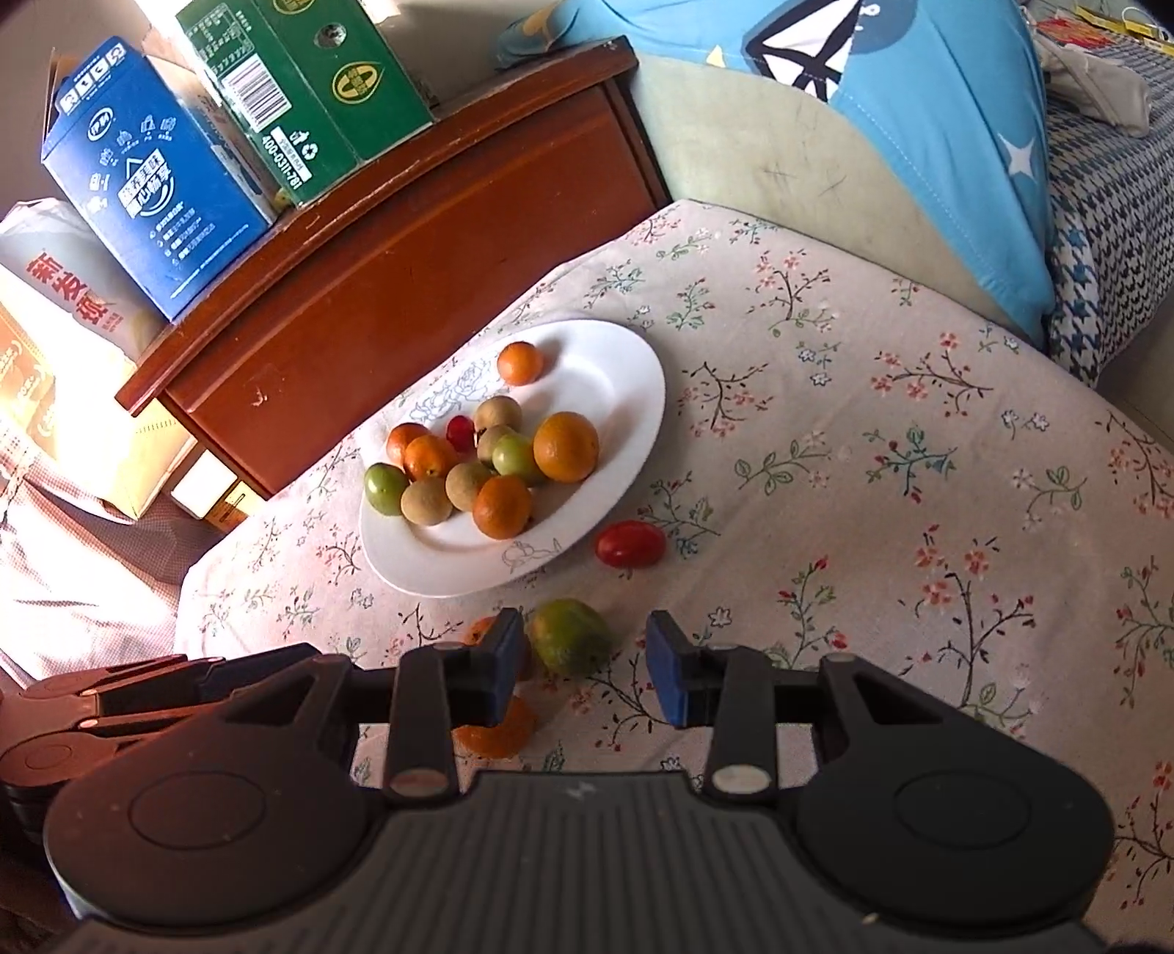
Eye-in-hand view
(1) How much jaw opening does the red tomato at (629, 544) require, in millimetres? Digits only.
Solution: 21
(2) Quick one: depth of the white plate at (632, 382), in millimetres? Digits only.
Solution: 294
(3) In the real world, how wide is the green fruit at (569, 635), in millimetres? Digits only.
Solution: 30
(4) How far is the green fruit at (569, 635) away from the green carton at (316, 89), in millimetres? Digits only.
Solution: 364
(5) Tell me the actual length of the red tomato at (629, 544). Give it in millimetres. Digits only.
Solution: 31
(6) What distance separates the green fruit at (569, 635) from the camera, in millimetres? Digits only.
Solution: 203
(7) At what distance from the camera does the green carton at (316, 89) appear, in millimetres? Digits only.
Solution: 254
